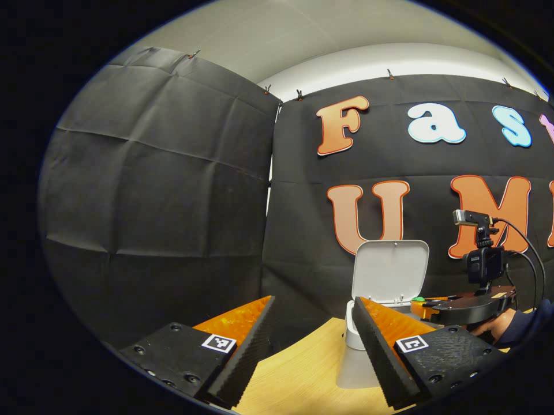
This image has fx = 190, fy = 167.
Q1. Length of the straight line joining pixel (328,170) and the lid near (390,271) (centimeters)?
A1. Approximately 56.1 cm.

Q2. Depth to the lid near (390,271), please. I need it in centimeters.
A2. It's about 40.2 cm away.

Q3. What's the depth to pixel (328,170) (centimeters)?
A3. 79.6 cm.

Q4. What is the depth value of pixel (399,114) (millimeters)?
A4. Approximately 583 mm.

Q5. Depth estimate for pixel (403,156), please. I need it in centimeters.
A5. It's about 56.2 cm away.

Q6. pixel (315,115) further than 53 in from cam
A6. no

